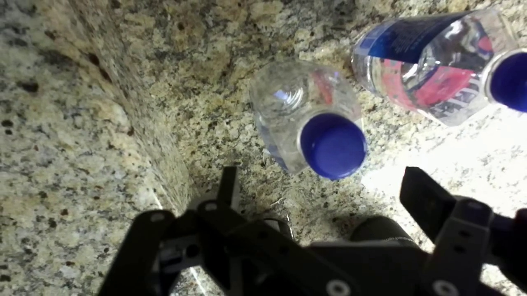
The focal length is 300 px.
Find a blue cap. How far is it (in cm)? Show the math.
Pixel: (332, 136)
Endpoints: (313, 169), (352, 121)
Span in the image = sqrt((352 - 313)**2 + (169 - 121)**2) = 62 px
Actual span ~ 3.0 cm
Depth = focal length * actual span / span in the image = 300 * 3.0 / 62 = 14.5 cm
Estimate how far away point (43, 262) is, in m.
0.220
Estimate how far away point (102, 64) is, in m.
0.196
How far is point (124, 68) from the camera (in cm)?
26.0
